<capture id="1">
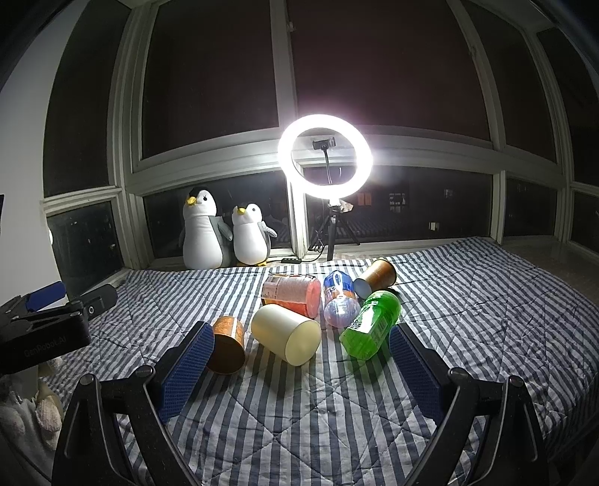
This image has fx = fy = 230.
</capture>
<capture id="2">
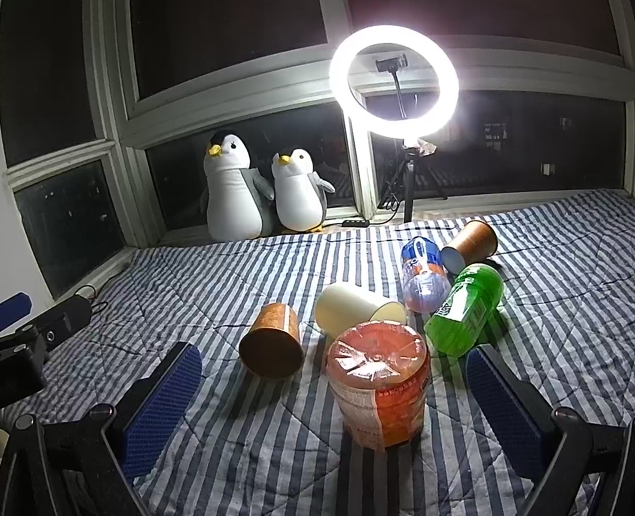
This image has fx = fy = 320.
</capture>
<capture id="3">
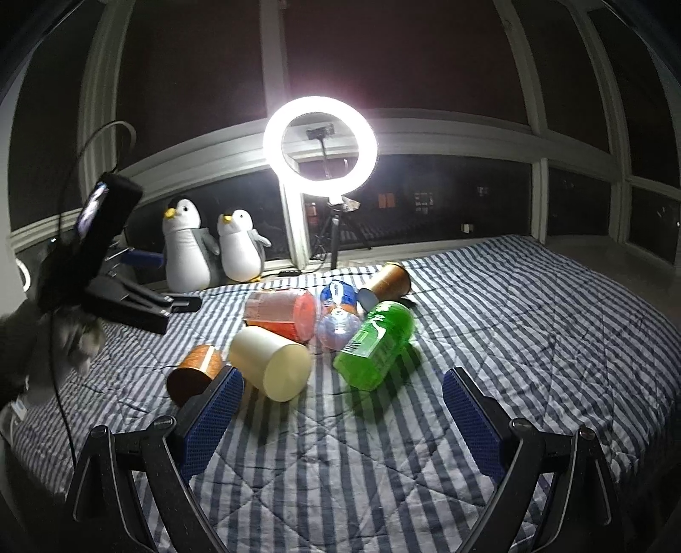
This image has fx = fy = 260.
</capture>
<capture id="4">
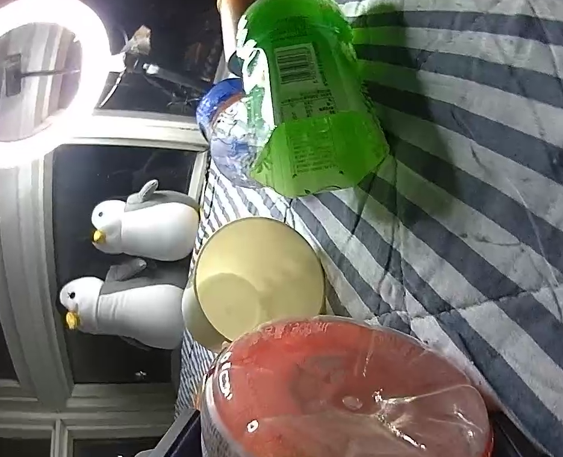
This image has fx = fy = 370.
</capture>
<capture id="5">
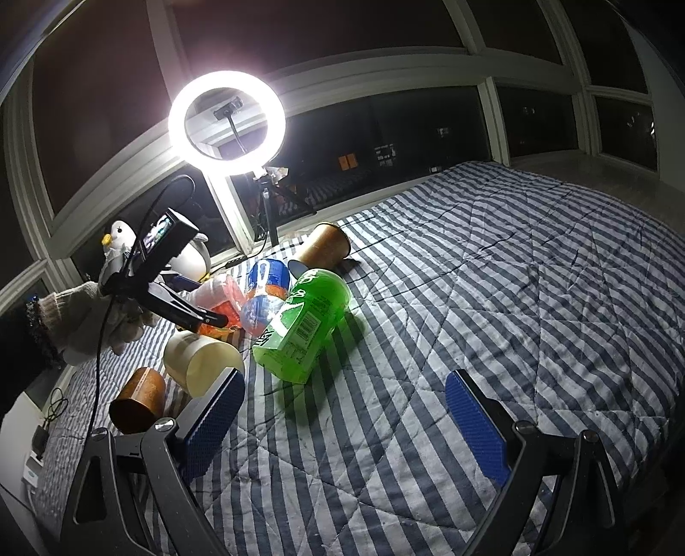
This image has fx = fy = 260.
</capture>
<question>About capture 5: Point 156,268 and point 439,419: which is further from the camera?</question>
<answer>Point 156,268 lies farther out.</answer>
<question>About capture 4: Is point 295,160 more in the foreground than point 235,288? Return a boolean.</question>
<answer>True</answer>
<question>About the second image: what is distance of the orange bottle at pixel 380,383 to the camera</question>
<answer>The camera is 21.2 centimeters from the orange bottle at pixel 380,383.</answer>
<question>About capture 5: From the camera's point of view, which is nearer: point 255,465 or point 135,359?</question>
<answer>Point 255,465 sits closer.</answer>
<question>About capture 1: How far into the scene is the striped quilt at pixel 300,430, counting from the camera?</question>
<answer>The depth is 21.4 centimeters.</answer>
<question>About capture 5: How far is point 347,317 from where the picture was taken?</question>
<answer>31.5 centimeters or so.</answer>
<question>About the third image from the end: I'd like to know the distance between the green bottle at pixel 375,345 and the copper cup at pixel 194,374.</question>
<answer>About 22.0 centimeters.</answer>
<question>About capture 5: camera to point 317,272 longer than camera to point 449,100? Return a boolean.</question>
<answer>False</answer>
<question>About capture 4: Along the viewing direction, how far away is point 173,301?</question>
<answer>Its depth is about 67.2 centimeters.</answer>
